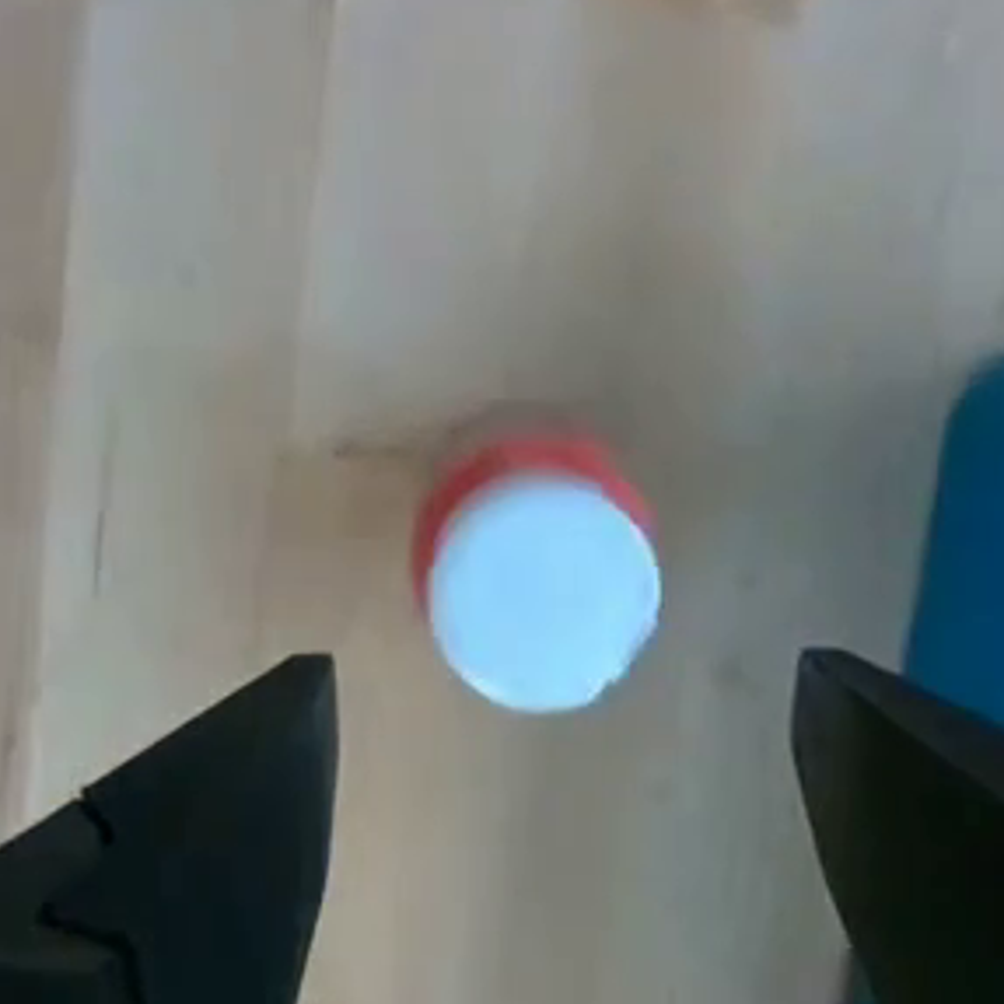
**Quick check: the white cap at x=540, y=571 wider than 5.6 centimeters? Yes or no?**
No

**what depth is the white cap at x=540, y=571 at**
~13.0 centimeters

